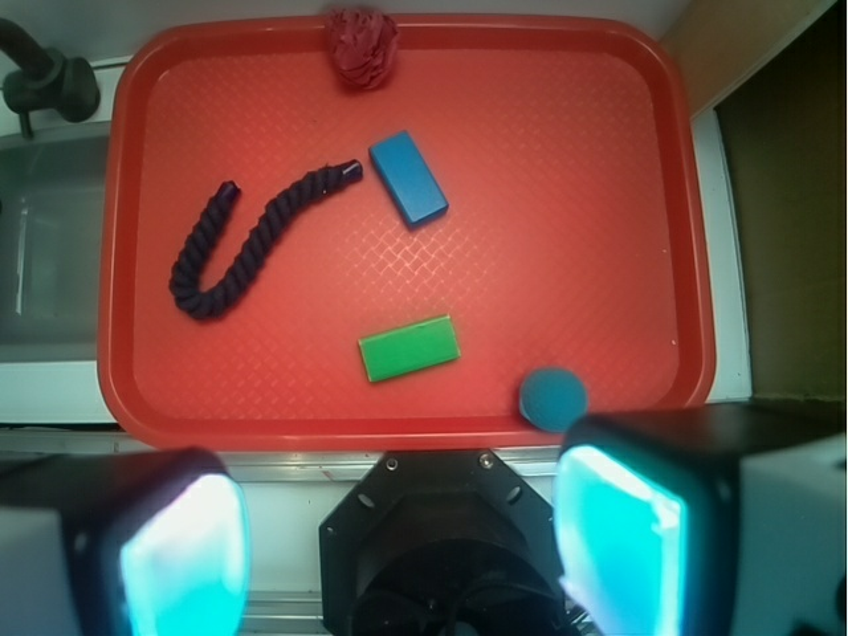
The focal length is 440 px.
The true width of the blue block is 3.3 centimetres.
The physical length of the blue block comes to roughly 6.6 centimetres.
Seen from the camera, the blue block lies at a depth of 30.6 centimetres.
Taking depth into account, the red paper at (x=362, y=47) and the blue block at (x=407, y=178) are 10.0 centimetres apart.
The red paper is at a depth of 30.2 centimetres.
